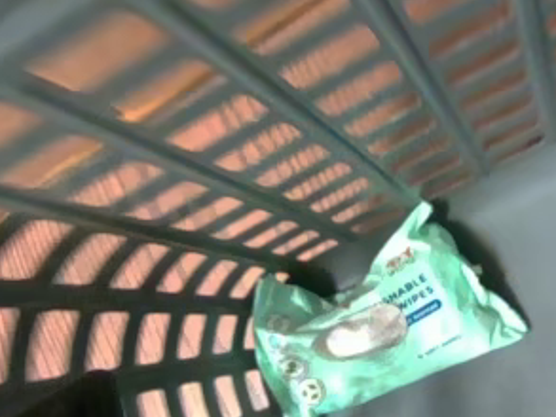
In camera coordinates, point [488, 234] has a depth of 28.7 centimeters.
The vector from point [426, 108] to point [243, 321] has a length of 14.6 centimeters.
Judging by eye, point [243, 321] is 30.0 centimeters from the camera.
Of point [426, 108] and point [446, 215], the camera is farther from point [446, 215].
